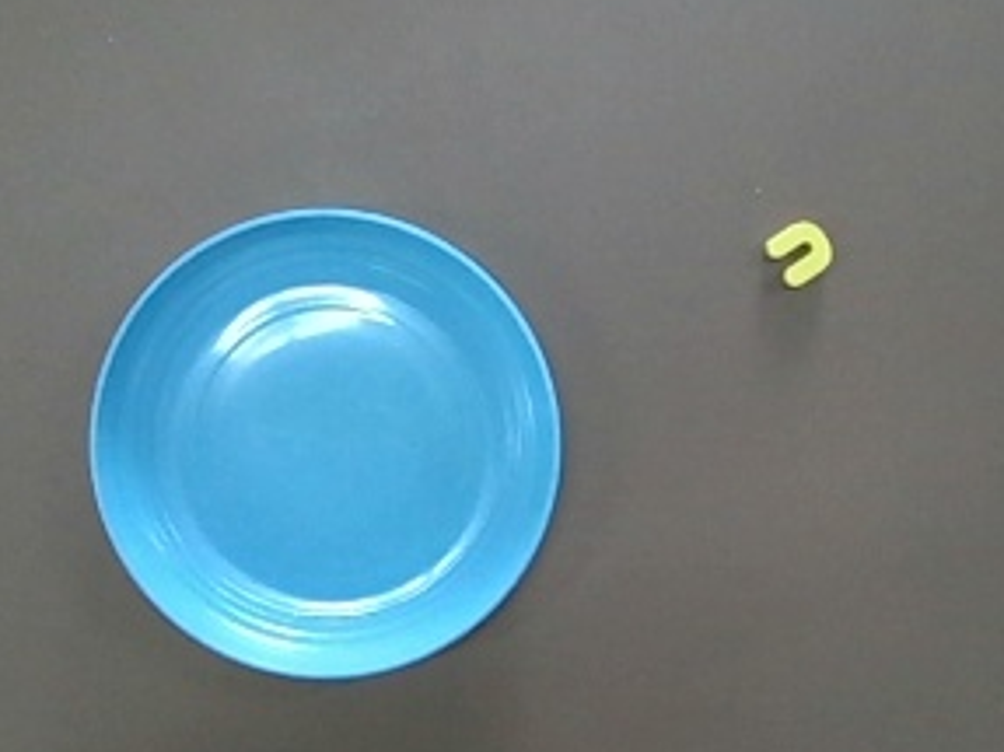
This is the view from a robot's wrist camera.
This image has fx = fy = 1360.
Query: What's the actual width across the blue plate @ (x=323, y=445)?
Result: about 0.196 meters
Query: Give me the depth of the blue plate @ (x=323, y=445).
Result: about 0.586 meters
